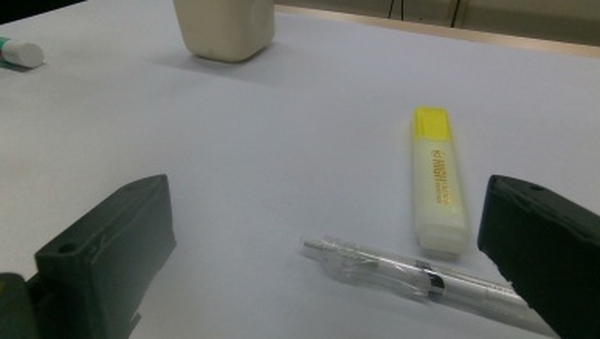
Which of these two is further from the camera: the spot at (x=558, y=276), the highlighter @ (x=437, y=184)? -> The highlighter @ (x=437, y=184) is the farther one.
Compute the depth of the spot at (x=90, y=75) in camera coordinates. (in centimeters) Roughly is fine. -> That's 33cm.
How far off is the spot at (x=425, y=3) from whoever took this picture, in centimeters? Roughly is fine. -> Maybe 135cm.
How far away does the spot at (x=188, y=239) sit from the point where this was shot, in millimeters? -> 174mm.
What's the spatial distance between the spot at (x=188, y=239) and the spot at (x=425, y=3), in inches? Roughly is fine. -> Looks like 58in.
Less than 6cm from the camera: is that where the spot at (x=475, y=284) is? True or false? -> False
